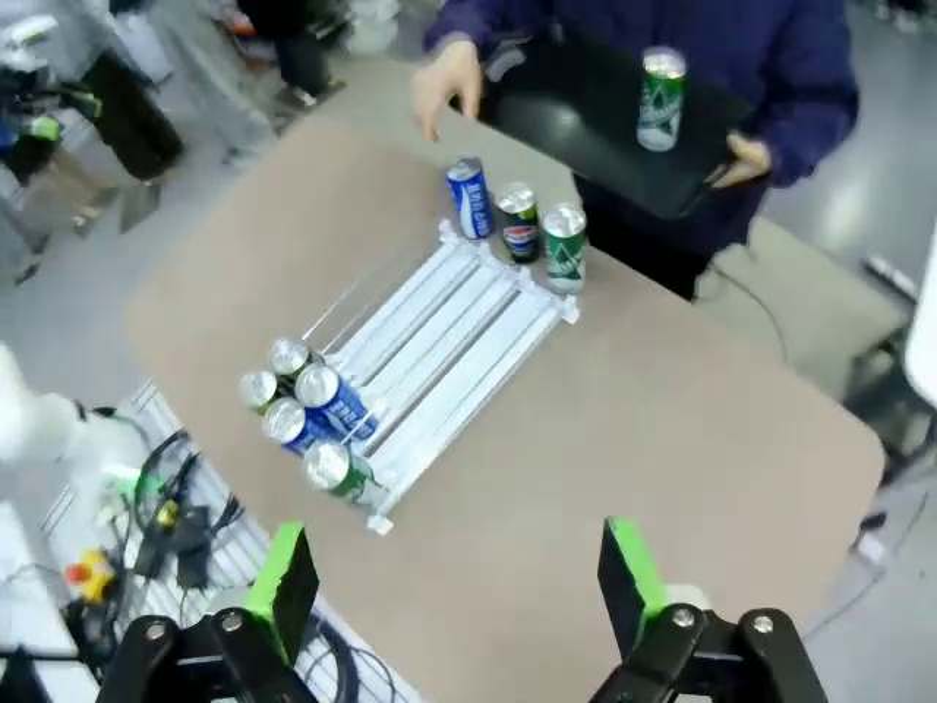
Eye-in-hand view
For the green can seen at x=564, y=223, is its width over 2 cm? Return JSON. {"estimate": true}
